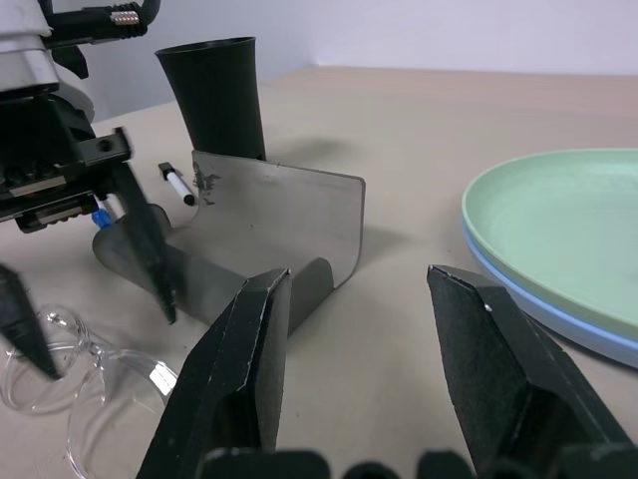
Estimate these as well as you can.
Query: From this vantage point, how far off is the black-capped marker at pixel (x=177, y=186)? (Unit: inches) Number only.
Result: 13.0
Query: Camera distance of the grey case at pixel (x=274, y=215)? (Unit: inches) Number only.
Result: 9.8
Query: Estimate how far from the lens the spot at (x=484, y=461) is. (Unit: inches) Number only.
Result: 2.9
Query: Tell me the distance from the viewpoint to the spot at (x=461, y=342). (Unit: inches) Number only.
Result: 3.3
Query: Estimate the distance from the camera to the light blue plate at pixel (x=557, y=321). (Unit: inches) Number only.
Result: 6.2
